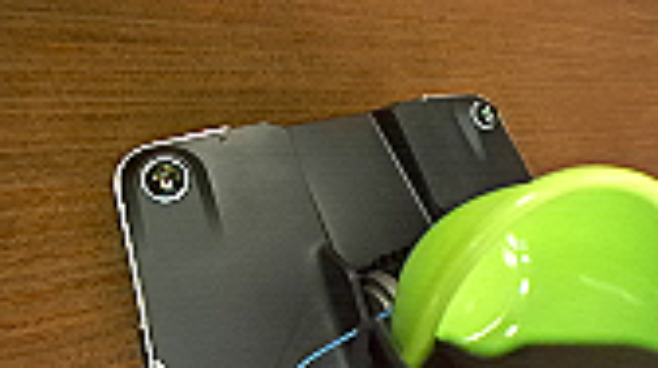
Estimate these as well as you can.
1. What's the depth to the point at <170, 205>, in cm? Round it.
43 centimetres
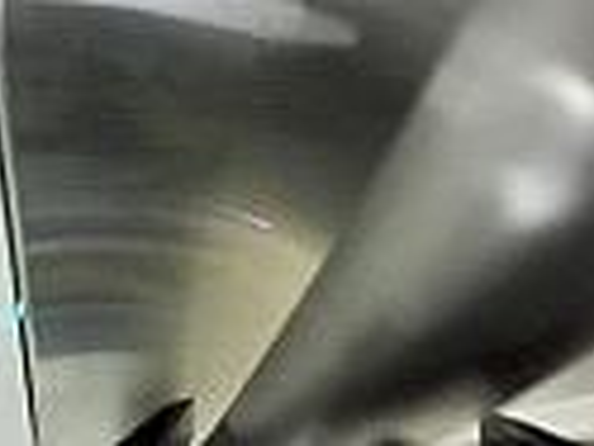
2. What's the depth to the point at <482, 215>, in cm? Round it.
18 centimetres
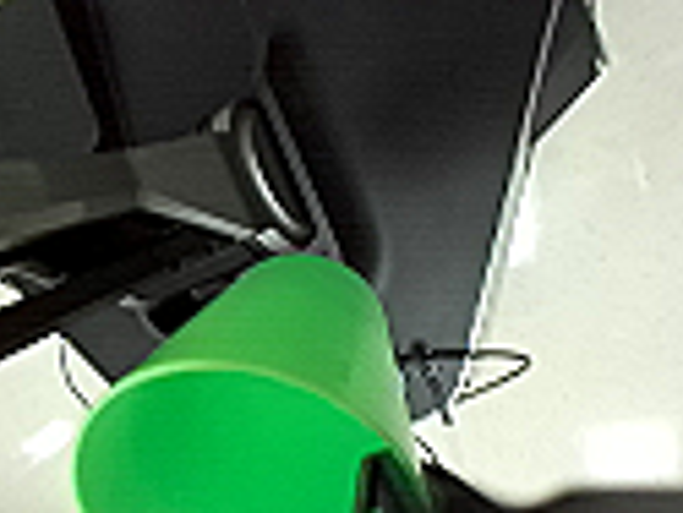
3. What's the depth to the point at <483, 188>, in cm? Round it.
36 centimetres
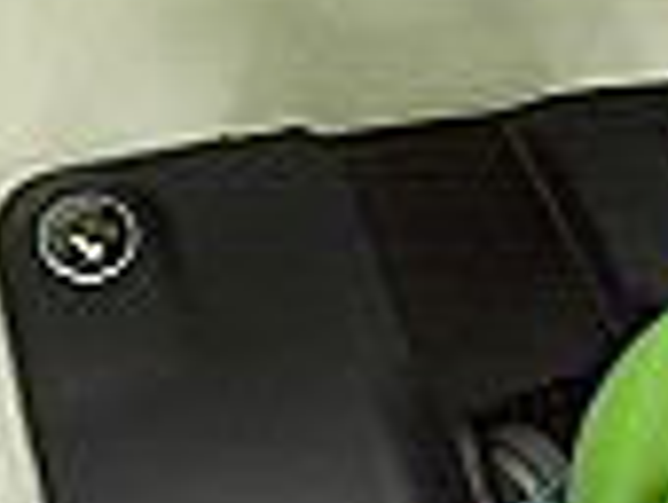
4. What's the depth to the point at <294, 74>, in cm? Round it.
84 centimetres
